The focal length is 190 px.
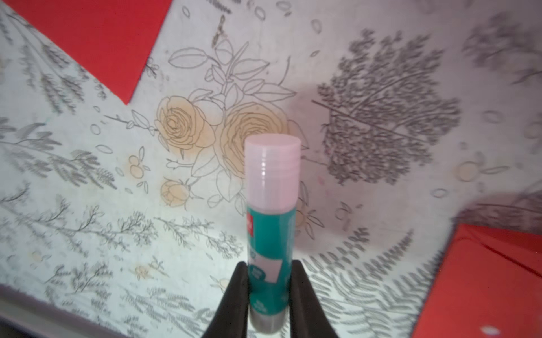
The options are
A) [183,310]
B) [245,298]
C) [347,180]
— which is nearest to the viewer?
[245,298]

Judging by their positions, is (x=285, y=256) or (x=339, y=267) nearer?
(x=285, y=256)

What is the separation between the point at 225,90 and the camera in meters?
0.093

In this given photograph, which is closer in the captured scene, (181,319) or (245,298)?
(245,298)

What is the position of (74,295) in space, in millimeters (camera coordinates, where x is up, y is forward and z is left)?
(-93, 145, 148)

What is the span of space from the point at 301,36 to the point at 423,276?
0.442 feet

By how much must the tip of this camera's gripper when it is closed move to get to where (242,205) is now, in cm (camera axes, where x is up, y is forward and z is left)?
(2.9, 1.8, 1.6)

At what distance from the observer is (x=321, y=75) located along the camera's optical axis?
8.6cm

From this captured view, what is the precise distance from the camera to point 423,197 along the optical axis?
0.095 m

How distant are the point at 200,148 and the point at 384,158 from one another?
9.5cm

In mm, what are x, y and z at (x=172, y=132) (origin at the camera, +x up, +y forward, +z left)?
(17, 104, 52)

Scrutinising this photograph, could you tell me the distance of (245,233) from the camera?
11.8 centimetres

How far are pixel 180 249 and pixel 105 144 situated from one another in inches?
2.94

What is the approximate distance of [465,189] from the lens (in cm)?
9.2

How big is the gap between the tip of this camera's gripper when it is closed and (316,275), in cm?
3.4

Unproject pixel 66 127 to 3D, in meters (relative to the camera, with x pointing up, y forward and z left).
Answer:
(0.021, 0.108, 0.116)

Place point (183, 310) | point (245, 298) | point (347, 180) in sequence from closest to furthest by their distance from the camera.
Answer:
point (245, 298)
point (347, 180)
point (183, 310)

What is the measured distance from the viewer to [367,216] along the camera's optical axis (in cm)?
10.0

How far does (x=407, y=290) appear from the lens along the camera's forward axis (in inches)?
4.30

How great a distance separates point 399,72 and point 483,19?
35 mm

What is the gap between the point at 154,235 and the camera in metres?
0.124

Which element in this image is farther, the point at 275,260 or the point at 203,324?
the point at 203,324

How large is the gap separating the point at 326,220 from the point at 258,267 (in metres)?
0.045

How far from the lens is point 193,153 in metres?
0.106

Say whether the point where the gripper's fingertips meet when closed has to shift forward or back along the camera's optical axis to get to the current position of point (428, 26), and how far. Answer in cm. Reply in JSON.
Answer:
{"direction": "back", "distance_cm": 1.8}

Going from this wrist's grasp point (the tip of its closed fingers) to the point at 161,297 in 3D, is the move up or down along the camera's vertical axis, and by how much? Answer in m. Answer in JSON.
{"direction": "down", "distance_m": 0.040}

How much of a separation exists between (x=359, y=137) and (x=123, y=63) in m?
0.123
